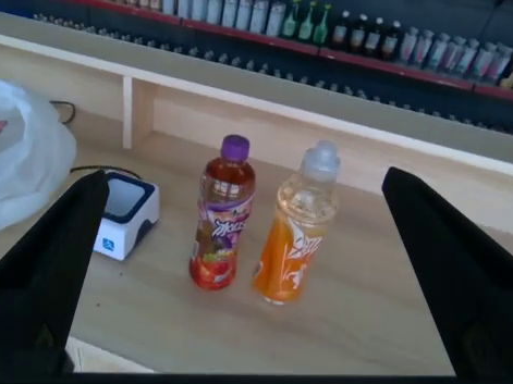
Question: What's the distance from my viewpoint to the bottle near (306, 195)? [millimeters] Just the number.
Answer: 325

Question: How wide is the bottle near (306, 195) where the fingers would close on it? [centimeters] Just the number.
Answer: 5.0

